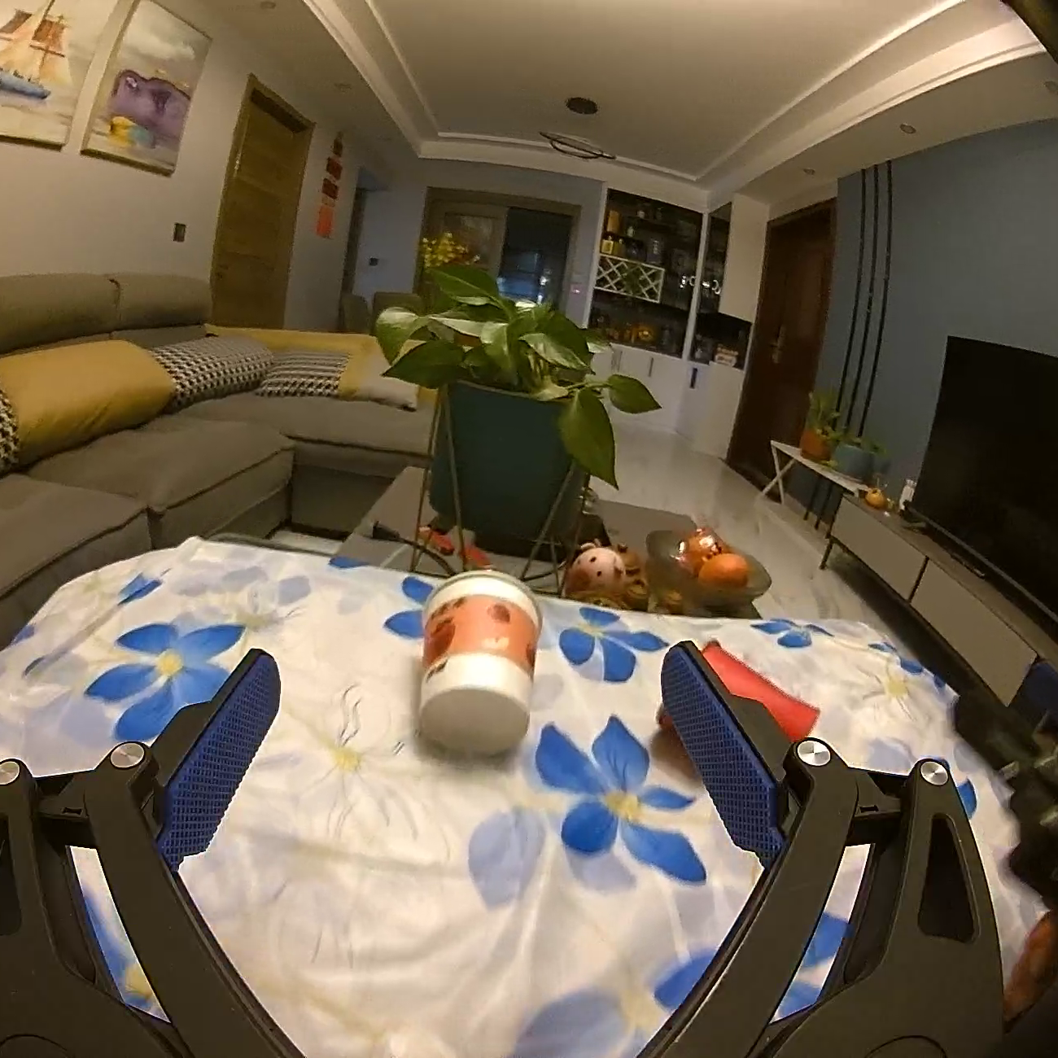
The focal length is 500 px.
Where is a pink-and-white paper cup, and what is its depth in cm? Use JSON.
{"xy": [479, 662], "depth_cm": 22.6}
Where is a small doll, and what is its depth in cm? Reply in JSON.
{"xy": [600, 566], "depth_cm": 61.8}
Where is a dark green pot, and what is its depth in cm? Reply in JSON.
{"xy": [518, 440], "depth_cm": 47.2}
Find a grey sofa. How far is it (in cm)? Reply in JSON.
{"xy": [71, 456], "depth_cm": 96.8}
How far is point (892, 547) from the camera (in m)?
1.469
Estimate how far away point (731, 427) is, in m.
4.016
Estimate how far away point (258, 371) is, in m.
1.864
